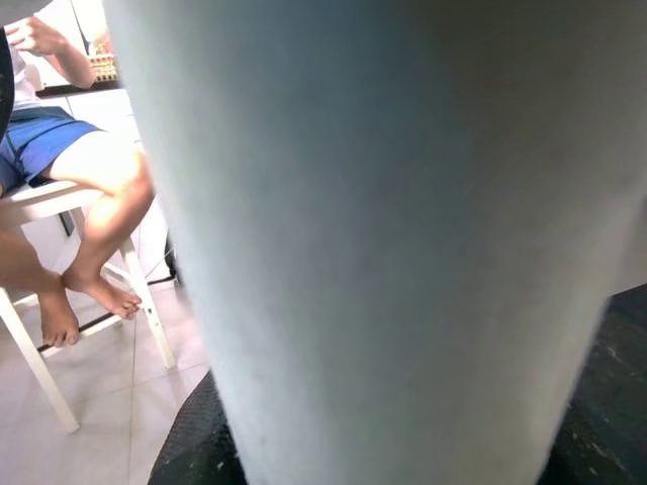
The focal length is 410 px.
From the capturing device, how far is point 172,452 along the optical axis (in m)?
0.065

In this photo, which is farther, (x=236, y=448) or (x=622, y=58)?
(x=236, y=448)

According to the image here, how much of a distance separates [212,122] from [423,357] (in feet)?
0.138

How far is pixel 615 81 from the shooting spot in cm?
4.7

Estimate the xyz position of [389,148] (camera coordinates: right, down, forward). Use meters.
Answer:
(0.008, -0.010, 0.048)

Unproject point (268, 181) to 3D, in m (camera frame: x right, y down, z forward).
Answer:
(-0.007, -0.007, 0.052)

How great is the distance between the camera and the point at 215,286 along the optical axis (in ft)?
0.204

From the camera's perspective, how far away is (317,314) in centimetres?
5.5

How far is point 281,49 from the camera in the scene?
0.047 metres

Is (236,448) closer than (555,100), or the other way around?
(555,100)

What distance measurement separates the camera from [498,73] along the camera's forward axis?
0.046 m

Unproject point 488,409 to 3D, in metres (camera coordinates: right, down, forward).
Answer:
(0.025, 0.026, 0.061)

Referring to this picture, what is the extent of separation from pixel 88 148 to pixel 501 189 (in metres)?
1.278

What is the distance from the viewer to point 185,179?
58mm

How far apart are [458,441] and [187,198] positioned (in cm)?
5.6

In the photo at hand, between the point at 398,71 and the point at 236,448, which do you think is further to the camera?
the point at 236,448

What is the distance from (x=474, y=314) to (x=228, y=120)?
0.041 m

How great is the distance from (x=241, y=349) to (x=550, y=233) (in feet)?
0.153

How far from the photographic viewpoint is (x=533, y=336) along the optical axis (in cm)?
5.7

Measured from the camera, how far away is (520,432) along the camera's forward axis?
6.4 centimetres
